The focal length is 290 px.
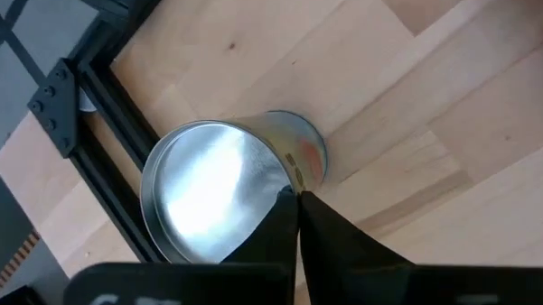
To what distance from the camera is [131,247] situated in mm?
249

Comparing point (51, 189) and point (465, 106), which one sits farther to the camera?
point (51, 189)

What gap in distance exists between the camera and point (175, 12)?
0.226m

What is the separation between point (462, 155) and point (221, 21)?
187mm

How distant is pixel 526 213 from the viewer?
175 millimetres

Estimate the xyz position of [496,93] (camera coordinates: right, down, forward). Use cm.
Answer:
(13.2, -3.5, 17.1)

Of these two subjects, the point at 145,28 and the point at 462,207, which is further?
the point at 145,28

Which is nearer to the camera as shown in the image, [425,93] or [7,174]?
[425,93]

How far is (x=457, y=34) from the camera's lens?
0.567 feet

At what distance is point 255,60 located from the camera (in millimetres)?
213

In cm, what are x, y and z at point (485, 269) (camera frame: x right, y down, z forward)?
(2.6, 1.4, 3.5)

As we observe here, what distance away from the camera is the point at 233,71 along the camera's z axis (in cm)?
21.9

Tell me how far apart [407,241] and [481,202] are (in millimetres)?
51

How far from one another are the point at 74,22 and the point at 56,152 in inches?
56.35

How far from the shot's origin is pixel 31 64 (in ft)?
4.873

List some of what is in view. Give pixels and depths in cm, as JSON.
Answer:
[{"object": "silver-topped can", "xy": [202, 189], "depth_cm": 13.5}]

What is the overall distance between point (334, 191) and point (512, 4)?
14.9 cm

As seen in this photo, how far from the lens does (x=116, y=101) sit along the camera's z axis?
0.238 metres
